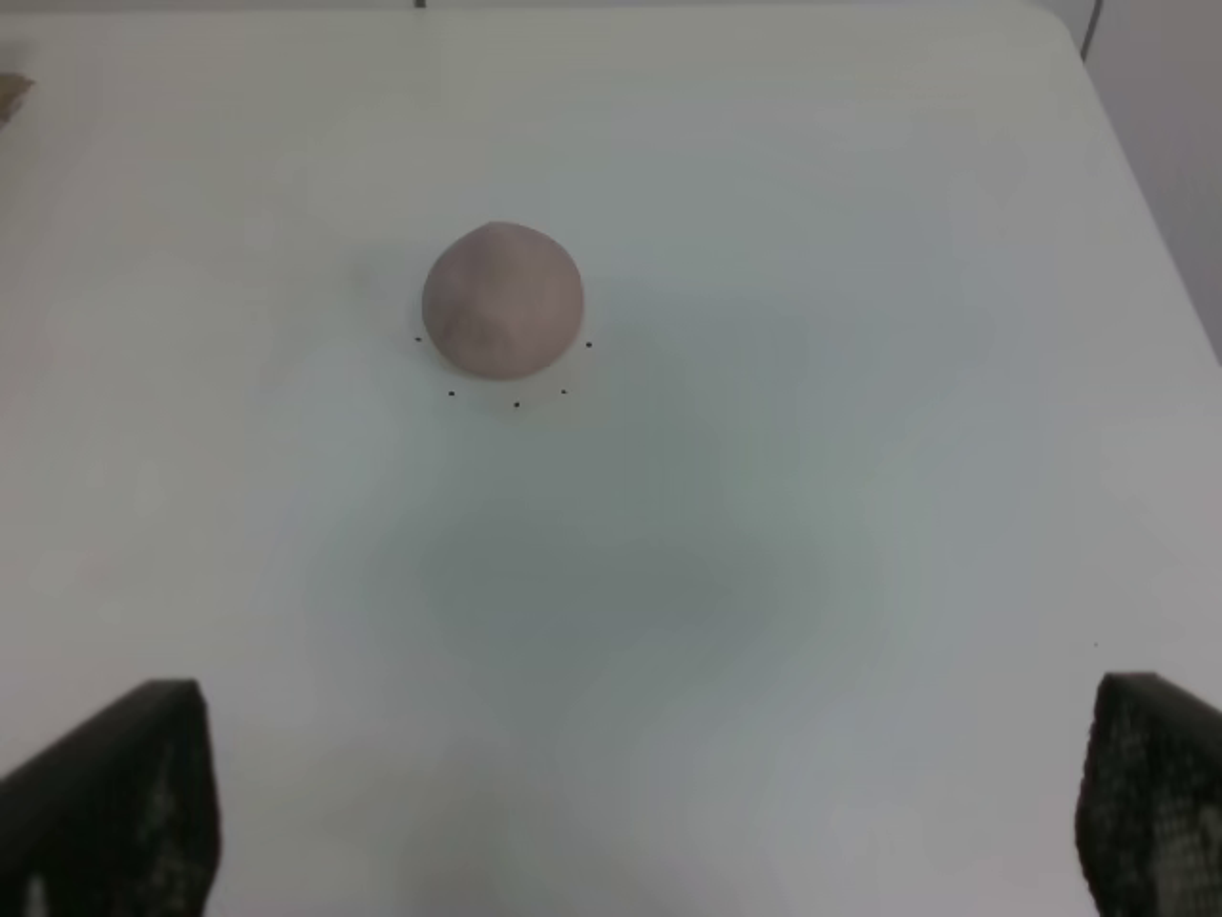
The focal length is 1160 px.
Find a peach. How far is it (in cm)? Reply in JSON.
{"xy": [503, 298], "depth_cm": 47.2}
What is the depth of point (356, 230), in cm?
56.5
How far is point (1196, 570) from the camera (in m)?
0.454
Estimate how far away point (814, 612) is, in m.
0.438
